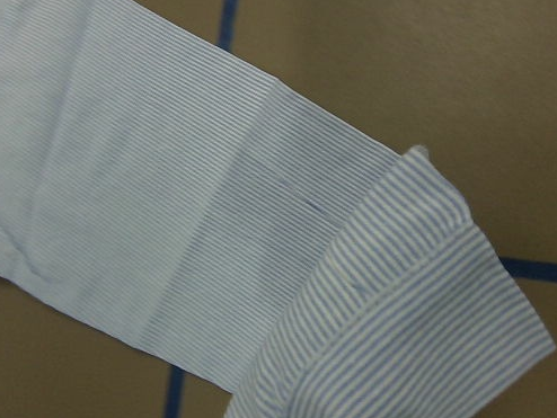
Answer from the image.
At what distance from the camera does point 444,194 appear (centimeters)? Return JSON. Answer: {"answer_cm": 15.8}
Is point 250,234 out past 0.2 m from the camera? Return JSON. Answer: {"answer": true}
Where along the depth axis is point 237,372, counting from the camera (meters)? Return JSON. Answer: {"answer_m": 0.301}
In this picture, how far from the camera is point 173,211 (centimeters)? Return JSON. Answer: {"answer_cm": 32.2}
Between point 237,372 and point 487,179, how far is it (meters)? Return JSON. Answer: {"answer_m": 0.178}
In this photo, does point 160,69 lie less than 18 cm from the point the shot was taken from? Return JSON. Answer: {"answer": false}
